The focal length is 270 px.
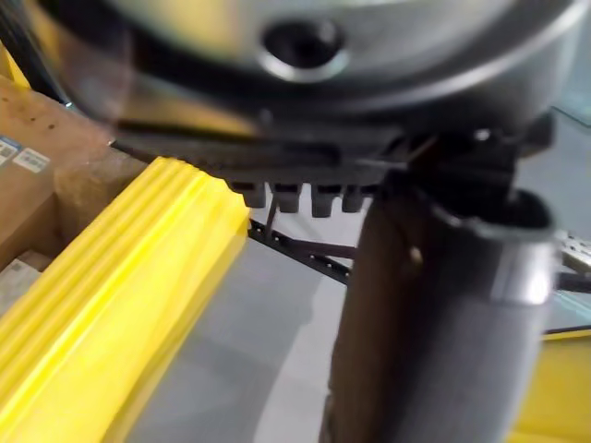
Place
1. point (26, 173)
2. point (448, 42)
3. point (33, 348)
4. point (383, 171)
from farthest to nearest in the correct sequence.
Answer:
point (26, 173), point (33, 348), point (383, 171), point (448, 42)

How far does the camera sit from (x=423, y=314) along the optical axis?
1.98 inches

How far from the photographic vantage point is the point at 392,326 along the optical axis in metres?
0.055

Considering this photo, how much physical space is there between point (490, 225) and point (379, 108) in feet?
0.088

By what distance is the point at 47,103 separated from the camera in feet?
1.413

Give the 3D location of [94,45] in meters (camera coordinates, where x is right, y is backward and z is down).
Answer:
(-0.034, -0.043, -0.031)

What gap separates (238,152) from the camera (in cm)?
5.9

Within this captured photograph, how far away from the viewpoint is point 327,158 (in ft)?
0.197

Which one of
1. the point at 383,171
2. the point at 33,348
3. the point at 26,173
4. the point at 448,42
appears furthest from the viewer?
the point at 26,173

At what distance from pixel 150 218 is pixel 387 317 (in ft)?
0.790

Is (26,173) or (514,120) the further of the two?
(26,173)

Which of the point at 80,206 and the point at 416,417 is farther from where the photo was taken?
the point at 80,206

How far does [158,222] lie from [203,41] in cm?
23.2

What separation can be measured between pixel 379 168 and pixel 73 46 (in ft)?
0.191

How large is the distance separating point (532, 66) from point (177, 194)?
0.273 metres

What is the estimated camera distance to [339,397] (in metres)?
0.074

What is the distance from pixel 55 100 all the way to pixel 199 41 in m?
0.597

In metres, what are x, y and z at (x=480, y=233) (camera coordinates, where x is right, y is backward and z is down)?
(0.028, -0.044, -0.001)

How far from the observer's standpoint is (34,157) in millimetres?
397

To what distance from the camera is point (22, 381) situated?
0.169 metres

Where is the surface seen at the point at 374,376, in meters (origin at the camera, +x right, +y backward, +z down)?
(0.015, -0.061, 0.030)

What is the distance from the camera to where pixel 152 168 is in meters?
0.249

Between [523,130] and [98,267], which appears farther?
[98,267]
